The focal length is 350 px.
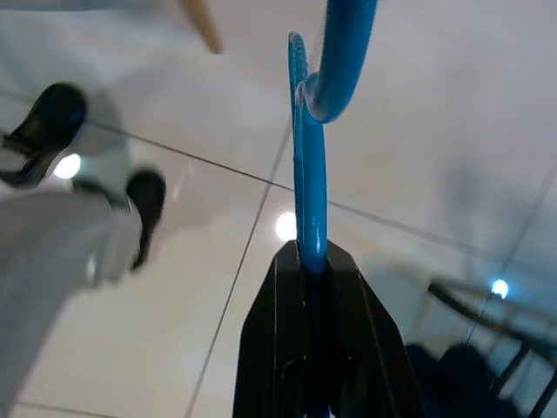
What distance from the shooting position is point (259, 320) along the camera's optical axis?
2.81 inches

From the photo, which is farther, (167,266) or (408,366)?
(167,266)

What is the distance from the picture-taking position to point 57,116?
1.820ft

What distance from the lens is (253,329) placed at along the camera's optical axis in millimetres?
70

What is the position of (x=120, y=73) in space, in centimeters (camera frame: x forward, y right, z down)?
(58.0, -26.2, -21.6)

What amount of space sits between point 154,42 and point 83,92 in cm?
14.7

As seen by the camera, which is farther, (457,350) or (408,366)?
(457,350)

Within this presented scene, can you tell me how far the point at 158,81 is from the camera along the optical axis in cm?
58.3

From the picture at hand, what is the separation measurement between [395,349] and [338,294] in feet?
0.05

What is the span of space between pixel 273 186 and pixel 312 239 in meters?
0.55

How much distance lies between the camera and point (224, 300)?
0.68 m

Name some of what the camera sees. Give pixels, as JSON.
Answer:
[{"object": "wooden chair leg", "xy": [202, 25]}, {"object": "blue hanger", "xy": [310, 165]}]

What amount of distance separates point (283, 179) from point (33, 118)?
408mm

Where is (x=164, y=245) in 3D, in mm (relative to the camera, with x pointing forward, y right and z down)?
(644, -208, 75)

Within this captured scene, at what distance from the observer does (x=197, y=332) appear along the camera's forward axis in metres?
0.69

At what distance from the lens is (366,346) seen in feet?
0.22

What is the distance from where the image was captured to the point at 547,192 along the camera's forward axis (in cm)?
70.4

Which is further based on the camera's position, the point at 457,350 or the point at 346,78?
the point at 457,350
